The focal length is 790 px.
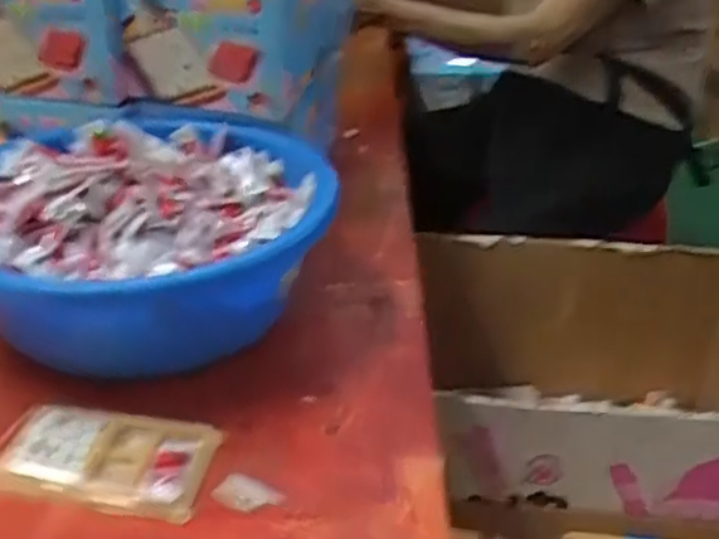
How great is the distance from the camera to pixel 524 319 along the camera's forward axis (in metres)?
1.120

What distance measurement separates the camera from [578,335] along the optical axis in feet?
3.730

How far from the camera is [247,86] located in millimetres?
744

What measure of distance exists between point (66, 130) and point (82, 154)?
0.201ft

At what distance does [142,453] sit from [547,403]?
793 millimetres

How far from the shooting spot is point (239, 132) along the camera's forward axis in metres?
0.769

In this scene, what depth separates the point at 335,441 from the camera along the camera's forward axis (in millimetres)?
566

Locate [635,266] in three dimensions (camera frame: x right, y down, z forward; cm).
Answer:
(37.1, -0.4, 107.6)

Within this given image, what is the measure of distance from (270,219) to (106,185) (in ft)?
0.501

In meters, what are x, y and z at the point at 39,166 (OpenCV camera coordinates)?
(-0.278, -0.089, 0.680)

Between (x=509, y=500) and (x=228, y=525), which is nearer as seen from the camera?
(x=228, y=525)

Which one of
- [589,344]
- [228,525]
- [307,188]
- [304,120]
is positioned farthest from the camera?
[589,344]

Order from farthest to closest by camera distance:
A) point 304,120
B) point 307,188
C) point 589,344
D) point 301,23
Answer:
point 589,344 > point 304,120 > point 301,23 > point 307,188

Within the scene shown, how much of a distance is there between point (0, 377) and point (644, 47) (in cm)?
107.9

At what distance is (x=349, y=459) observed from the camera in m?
0.550

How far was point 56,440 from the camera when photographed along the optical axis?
1.778ft

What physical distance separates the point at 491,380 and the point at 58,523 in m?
0.792

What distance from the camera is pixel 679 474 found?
798 mm

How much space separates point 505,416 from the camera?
783mm

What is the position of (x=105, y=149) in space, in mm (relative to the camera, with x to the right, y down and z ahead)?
(-234, -111, 721)

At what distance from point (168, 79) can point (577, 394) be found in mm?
766

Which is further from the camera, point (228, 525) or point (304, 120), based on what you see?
point (304, 120)

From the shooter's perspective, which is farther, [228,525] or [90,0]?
[90,0]
